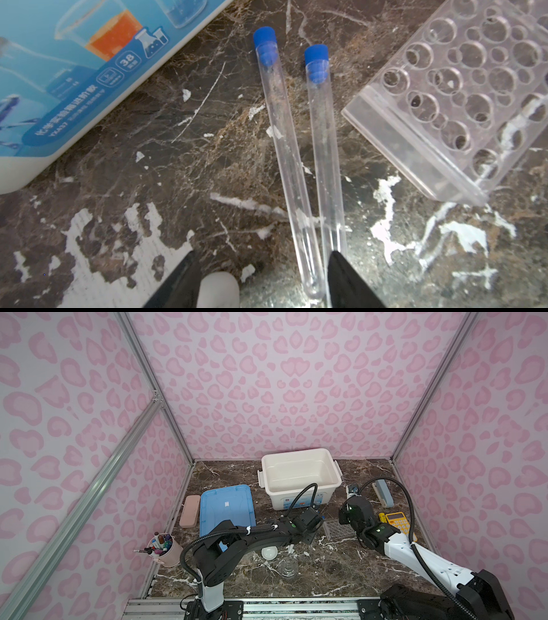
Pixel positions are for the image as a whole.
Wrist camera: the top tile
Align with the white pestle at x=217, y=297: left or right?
left

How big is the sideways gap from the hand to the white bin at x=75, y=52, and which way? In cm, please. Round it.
left by 8 cm

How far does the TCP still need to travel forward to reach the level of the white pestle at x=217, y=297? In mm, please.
6 mm

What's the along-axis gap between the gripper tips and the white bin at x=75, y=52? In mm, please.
45 mm

